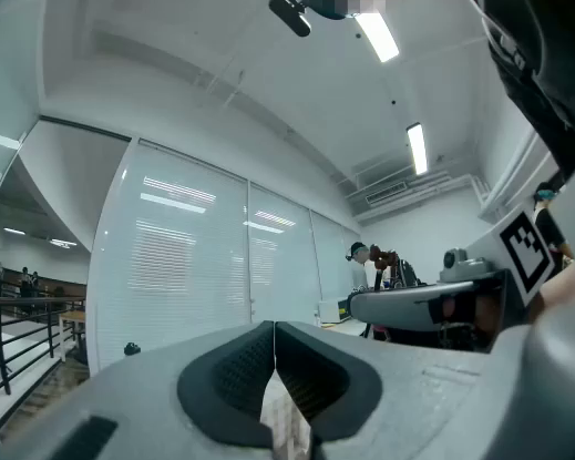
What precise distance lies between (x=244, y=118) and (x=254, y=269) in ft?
6.07

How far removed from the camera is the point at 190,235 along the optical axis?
1.08 metres

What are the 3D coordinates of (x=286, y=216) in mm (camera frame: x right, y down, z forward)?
(-12, -157, 1958)

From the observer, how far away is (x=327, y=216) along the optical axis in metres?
2.76

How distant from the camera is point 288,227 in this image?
6.365 feet

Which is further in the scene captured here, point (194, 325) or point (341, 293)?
point (341, 293)

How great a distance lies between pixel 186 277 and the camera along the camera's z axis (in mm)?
982

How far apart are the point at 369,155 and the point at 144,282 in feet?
11.42

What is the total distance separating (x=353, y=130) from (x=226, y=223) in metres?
2.32

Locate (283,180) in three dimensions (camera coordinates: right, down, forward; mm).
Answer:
(-52, -640, 2107)

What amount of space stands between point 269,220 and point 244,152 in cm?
80.5

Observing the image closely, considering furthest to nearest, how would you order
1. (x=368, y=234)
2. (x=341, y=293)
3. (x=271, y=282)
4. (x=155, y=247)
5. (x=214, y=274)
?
1. (x=368, y=234)
2. (x=341, y=293)
3. (x=271, y=282)
4. (x=214, y=274)
5. (x=155, y=247)

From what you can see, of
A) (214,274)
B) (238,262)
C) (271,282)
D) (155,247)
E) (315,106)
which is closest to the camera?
(155,247)

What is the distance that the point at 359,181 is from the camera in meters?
3.40

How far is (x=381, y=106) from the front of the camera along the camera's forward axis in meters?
1.90

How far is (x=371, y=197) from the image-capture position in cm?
359.0

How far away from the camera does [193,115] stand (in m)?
1.32

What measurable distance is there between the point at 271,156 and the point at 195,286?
5.794 feet

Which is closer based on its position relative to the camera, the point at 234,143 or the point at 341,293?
the point at 234,143

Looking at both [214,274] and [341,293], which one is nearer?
[214,274]

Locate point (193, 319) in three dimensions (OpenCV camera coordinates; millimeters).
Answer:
(-624, 596, 922)

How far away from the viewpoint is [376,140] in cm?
245.6

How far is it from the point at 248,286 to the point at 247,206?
0.74 m
